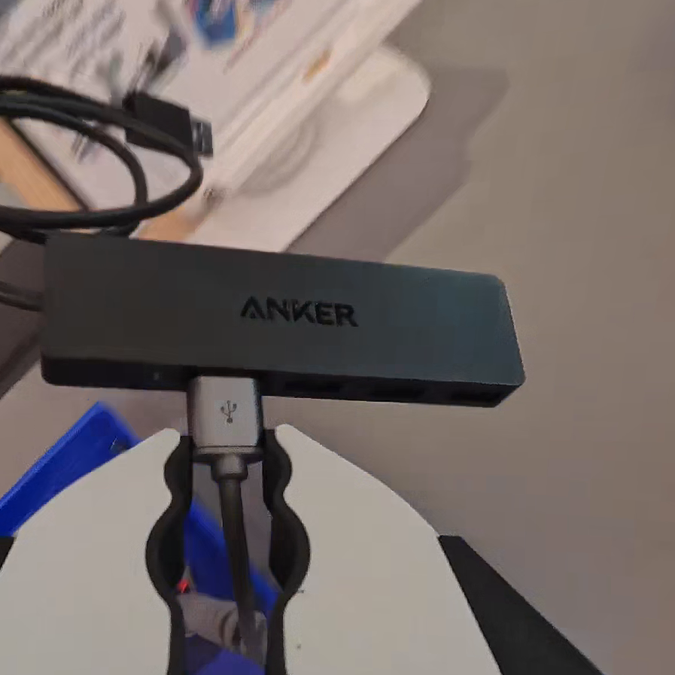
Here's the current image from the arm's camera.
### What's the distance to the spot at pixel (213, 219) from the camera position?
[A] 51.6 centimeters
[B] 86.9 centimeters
A

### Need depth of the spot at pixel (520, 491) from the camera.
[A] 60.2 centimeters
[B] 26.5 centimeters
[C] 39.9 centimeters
C

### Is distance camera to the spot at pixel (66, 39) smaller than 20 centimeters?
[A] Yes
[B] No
B

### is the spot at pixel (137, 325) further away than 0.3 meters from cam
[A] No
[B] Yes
A

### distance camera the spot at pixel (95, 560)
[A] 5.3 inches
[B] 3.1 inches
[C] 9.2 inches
B

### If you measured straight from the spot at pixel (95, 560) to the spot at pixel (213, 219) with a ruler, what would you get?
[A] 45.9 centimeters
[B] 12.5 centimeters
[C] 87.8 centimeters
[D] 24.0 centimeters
A

